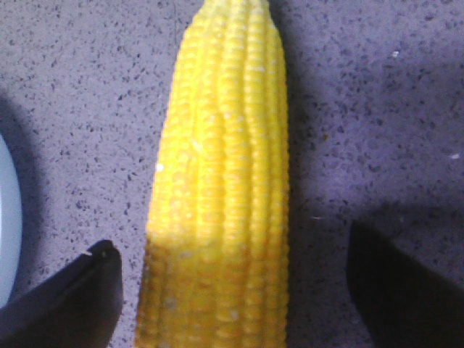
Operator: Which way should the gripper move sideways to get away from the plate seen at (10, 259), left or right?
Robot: right
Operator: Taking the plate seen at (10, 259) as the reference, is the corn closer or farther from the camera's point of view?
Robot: closer
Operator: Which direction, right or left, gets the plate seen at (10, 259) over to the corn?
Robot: right
